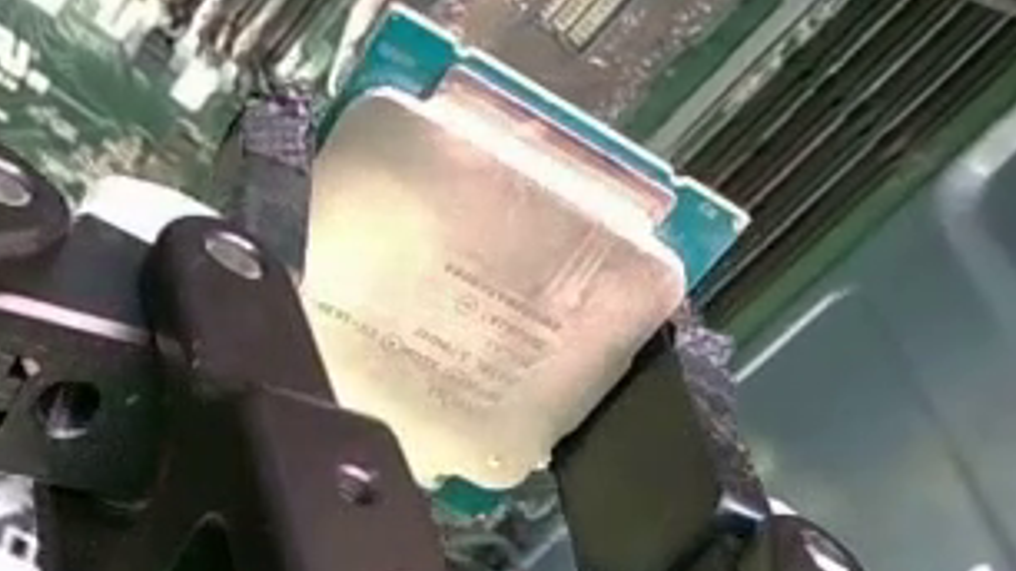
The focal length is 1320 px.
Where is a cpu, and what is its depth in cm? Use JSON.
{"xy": [483, 300], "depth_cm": 14.6}
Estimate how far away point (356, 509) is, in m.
0.084
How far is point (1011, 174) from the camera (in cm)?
28.9
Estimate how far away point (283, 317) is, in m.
0.106
